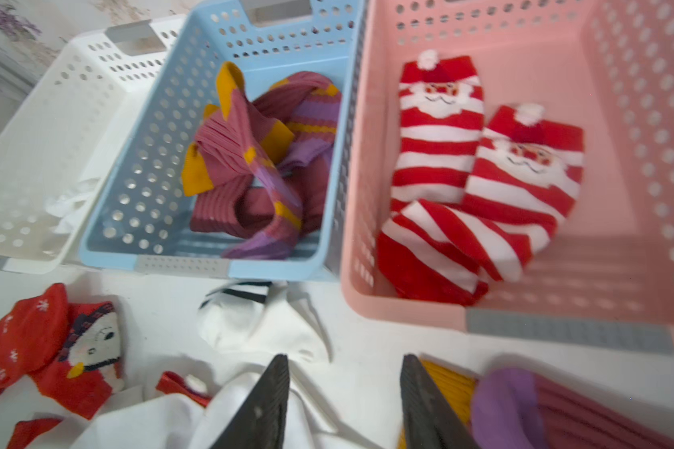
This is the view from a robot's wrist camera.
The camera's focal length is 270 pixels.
> Ignoring the half of the frame that the part of the pink basket at (x=639, y=143) is in, which half remains to look at, right or left?
Options: left | right
left
> If I push the blue basket at (x=152, y=143) from its right side, will it move away from the centre or toward the centre of the photo?
Options: toward the centre | away from the centre
away from the centre
